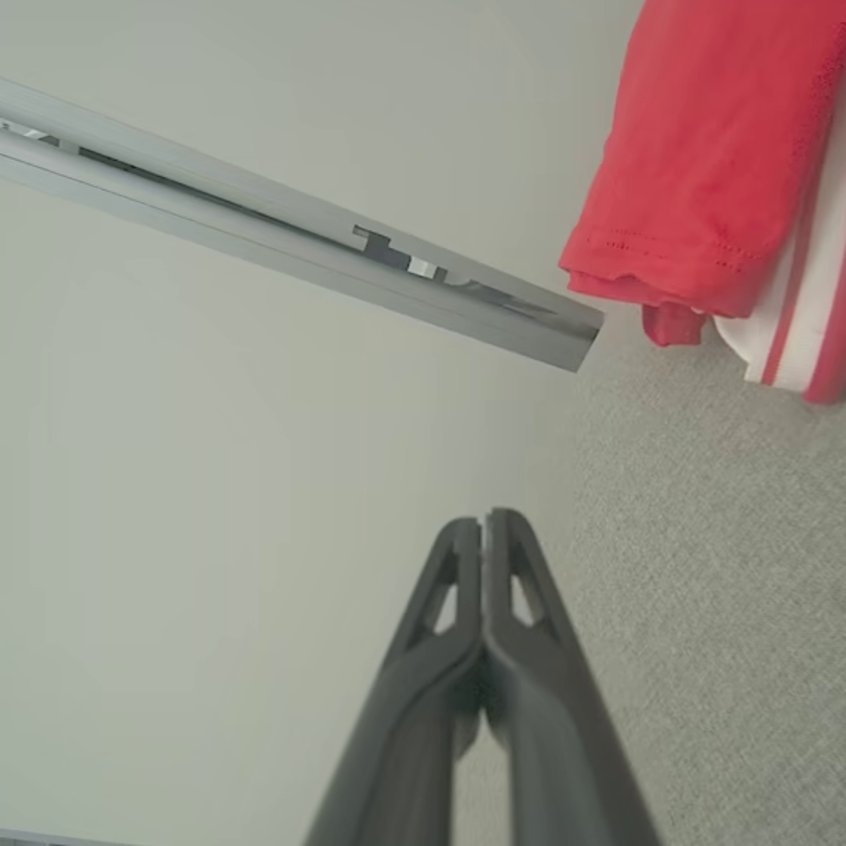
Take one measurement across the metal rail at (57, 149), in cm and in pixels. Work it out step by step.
True span ≈ 7.4 cm
Opposite edges: (44, 191), (73, 105)
Apparent span = √((73 − 44)² + (191 − 105)²) = 91 px
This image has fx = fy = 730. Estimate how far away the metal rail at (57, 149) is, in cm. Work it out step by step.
Distance = focal length × true span / apparent span = 730 × 7.4 / 91 = 59.4 cm
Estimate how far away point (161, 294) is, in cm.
65.2
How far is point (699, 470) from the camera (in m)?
0.26
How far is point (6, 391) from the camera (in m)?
0.67
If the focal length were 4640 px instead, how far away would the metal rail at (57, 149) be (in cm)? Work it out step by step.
Distance = focal length × true span / apparent span = 4640 × 7.4 / 91 = 377.3 cm
